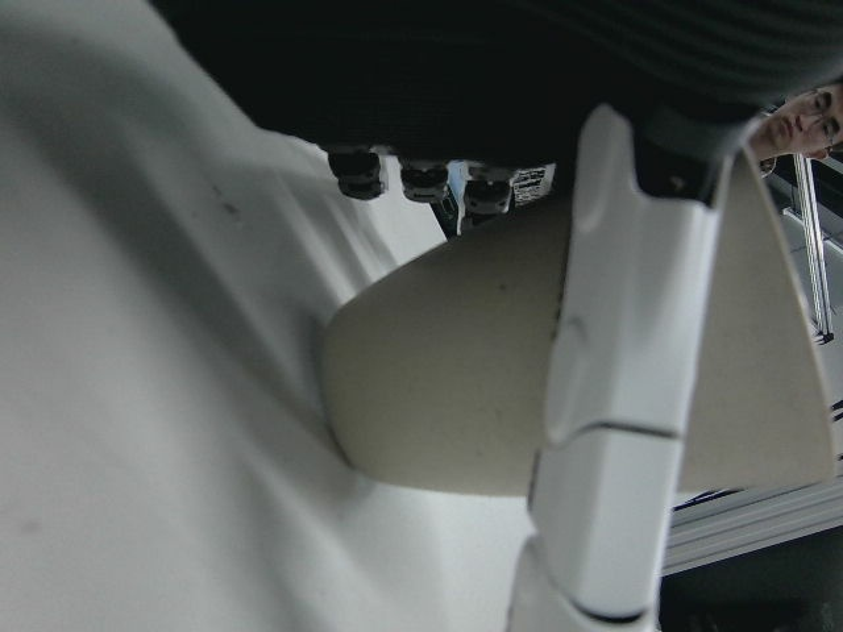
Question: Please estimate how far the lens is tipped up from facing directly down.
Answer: 77°

